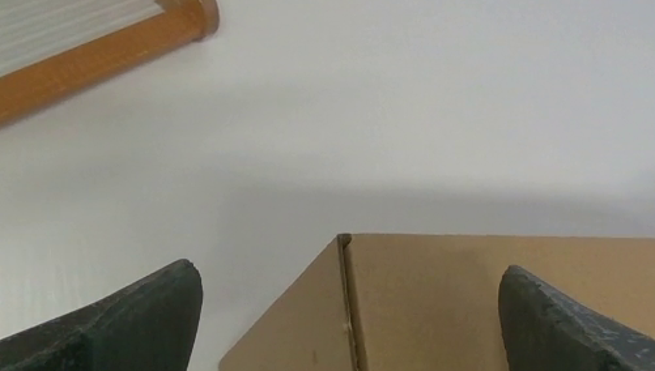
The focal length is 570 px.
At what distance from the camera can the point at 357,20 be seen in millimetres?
441

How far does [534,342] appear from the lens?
0.11m

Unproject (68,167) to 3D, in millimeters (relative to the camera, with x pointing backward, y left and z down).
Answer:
(-314, 138, -9)

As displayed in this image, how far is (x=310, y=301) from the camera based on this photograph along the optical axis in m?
0.17

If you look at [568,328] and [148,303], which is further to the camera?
[148,303]

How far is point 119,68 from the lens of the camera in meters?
0.33

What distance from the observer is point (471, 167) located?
16.49 inches

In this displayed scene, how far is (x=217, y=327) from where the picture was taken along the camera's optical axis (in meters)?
0.30

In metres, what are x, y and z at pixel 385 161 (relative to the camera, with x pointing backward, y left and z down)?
(-0.392, -0.041, -0.017)

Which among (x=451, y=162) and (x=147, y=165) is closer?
(x=147, y=165)

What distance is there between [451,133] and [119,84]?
233 mm

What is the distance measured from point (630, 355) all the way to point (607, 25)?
58.7cm

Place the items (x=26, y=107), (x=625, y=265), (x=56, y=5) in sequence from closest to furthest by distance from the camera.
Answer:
1. (x=625, y=265)
2. (x=26, y=107)
3. (x=56, y=5)

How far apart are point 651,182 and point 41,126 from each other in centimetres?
48.5

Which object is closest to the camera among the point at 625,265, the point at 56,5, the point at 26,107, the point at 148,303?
the point at 148,303

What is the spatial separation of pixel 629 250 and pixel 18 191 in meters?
0.28

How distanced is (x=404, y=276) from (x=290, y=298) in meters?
0.05

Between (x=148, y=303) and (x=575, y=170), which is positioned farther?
(x=575, y=170)

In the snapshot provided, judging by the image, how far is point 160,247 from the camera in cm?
31.2

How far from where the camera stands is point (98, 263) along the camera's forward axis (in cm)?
29.8

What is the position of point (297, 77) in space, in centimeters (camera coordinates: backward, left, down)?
(-39.6, 2.0, -7.4)

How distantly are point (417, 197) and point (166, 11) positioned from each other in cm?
19.9

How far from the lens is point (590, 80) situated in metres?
0.52
